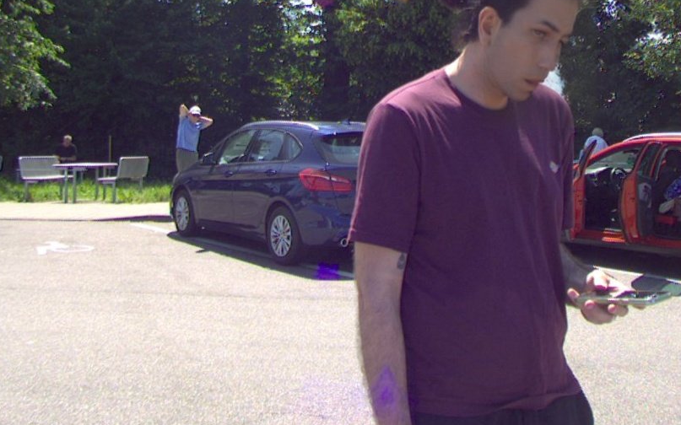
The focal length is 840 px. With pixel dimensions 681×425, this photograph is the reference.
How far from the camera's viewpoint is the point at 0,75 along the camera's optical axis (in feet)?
58.4

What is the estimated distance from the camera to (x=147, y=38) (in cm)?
3012

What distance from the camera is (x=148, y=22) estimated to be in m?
27.9

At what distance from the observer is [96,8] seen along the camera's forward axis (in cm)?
2596

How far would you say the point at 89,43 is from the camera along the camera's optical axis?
2650cm

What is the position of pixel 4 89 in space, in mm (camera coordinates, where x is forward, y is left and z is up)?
(18777, 7702, 2707)

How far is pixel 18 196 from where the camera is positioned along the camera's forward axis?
680 inches

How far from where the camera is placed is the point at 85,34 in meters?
25.8

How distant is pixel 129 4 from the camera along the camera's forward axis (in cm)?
2526

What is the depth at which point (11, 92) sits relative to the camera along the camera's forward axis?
1803 cm

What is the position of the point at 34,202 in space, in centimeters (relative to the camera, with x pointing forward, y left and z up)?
(1582, 583, 20)

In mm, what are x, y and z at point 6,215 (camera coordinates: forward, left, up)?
(13721, 5508, -20)
